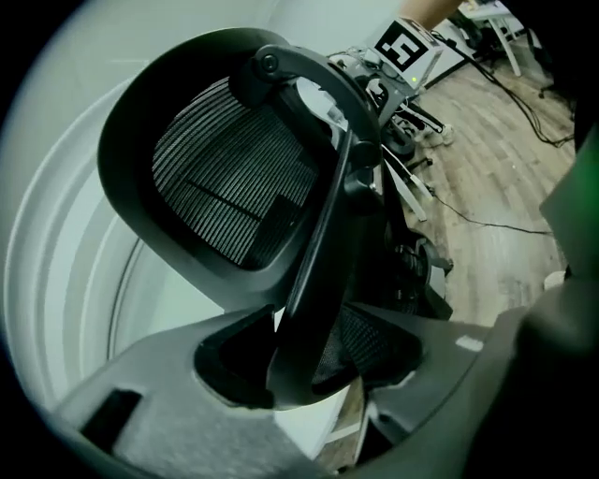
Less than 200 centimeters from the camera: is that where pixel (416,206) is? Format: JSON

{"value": true}

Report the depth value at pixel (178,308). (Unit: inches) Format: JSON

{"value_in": 27.3}

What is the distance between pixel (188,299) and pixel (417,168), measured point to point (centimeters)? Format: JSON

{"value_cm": 219.6}

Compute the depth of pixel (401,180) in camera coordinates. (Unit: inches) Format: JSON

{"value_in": 28.8}

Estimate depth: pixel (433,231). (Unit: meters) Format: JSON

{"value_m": 0.802}

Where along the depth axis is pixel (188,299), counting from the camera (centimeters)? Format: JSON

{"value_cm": 73.9}

